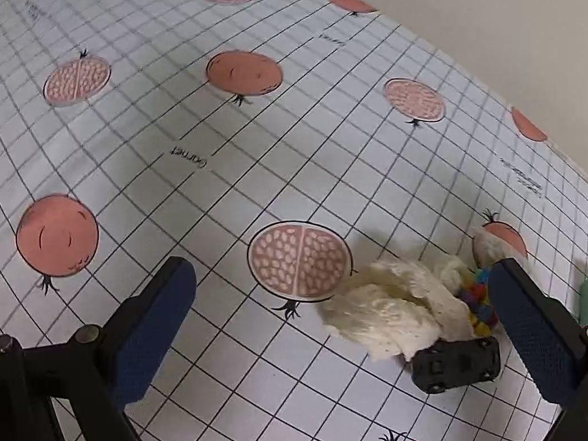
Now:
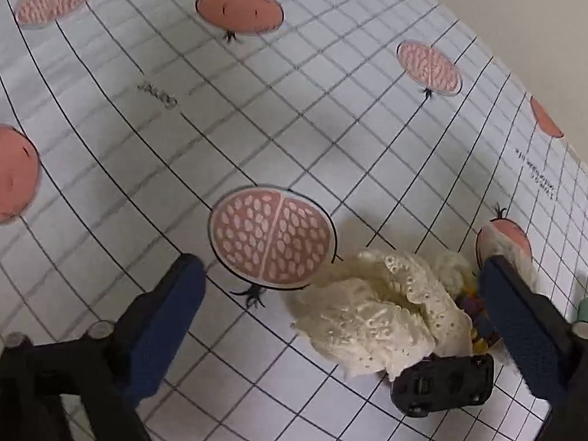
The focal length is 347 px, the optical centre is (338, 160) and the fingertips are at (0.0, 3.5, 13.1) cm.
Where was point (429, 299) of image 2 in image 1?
[430, 293]
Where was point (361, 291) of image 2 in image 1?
[374, 292]
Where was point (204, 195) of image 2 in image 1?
[240, 234]
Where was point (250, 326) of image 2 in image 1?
[290, 333]
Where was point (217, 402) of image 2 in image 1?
[269, 399]
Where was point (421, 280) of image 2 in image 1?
[422, 278]
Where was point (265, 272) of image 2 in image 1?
[297, 289]
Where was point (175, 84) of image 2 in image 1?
[201, 146]
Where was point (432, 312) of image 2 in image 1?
[433, 302]
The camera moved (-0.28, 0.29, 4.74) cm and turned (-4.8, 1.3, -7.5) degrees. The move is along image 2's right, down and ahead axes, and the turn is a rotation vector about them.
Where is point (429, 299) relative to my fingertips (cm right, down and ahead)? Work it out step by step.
Match in image 1: (430, 293)
Lens distortion: large, but it mostly cancels out here
With the camera's turn undone = (430, 293) rotated by (4.8, -1.3, 7.5) degrees = (403, 270)
Disparity in y = 270 - 299 = -29 px
Pixels from centre = 270 - 160 = 110 px
Depth = (focal length * move down - pixels from centre * move ahead) / disparity = (347 * 0.29 - 110 * 4.74) / (-29) = (100.63 - 521.4) / (-29) = -420.77 / (-29) = 14.5 cm
Right of the camera ≈ 4.2 cm
Down from the camera ≈ 6.3 cm
From the fingertips = (right, down, depth) - fingertips = (4.2, 6.3, 14.5) - (0.0, 3.5, 13.1) = (4.2, 2.8, 1.4) cm
Is that point where the fingertips would close? no
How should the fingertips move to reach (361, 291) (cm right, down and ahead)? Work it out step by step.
Match in image 1: (374, 292)
Lens distortion: too large to triangulate
Depth by eye ≈ 14.7 cm
Right of the camera ≈ 1.0 cm
Down from the camera ≈ 5.9 cm
From the fingertips = (right, down, depth) - fingertips = (1.0, 5.9, 14.7) - (0.0, 3.5, 13.1) = (1.0, 2.4, 1.6) cm
Is that point where the fingertips would close? no
